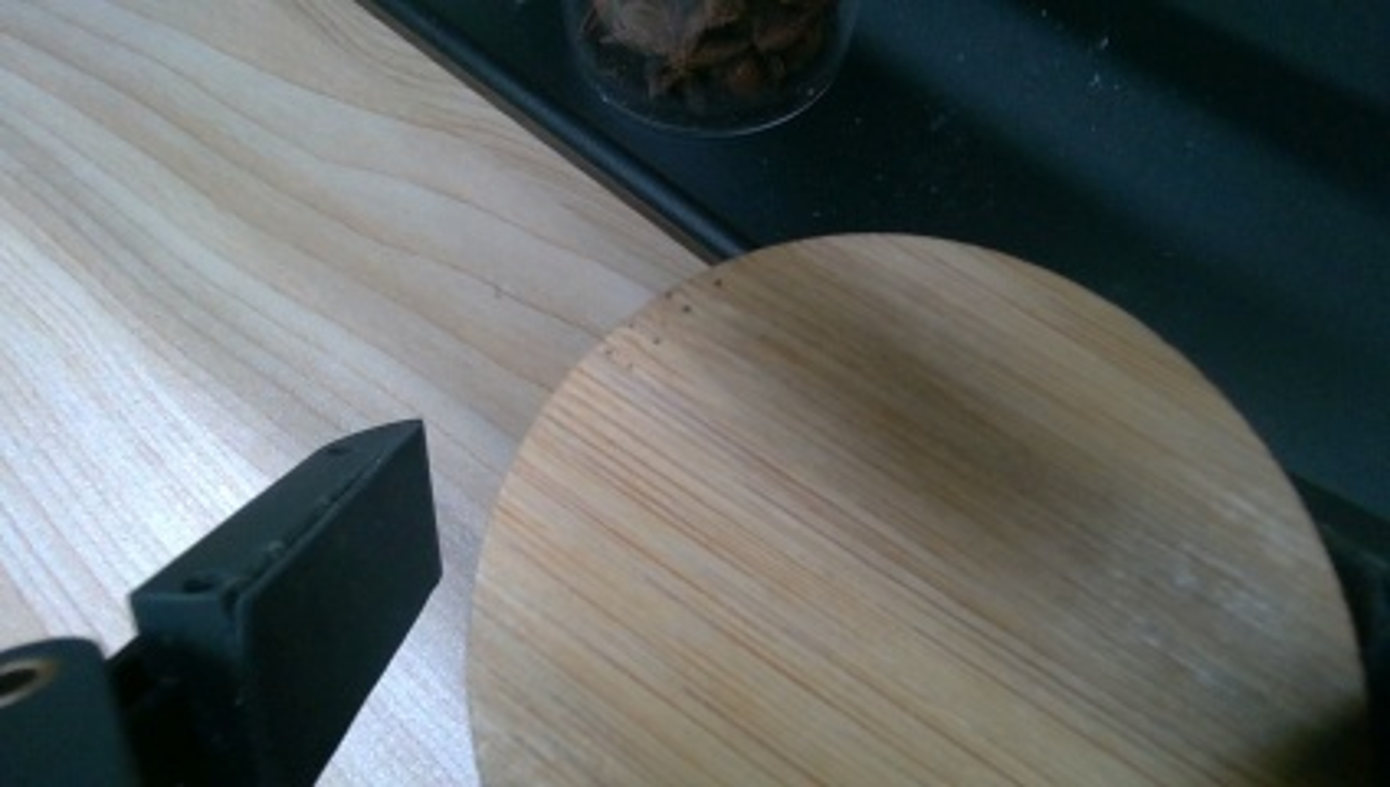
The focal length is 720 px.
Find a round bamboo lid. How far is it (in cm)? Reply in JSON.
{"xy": [919, 526], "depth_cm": 5.7}
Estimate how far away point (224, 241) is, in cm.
16.1
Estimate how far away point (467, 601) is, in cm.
13.5
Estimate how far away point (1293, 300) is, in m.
0.143
